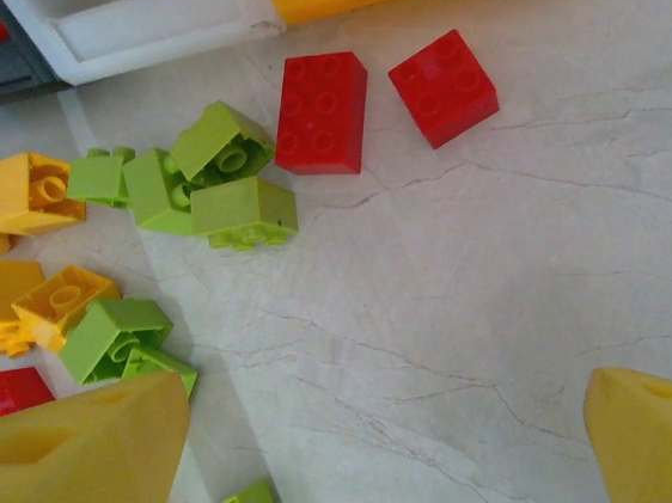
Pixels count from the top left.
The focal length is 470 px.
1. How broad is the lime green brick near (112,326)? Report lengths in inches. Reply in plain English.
Just about 1 in.
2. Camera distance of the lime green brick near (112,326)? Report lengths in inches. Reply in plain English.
8 in or so.
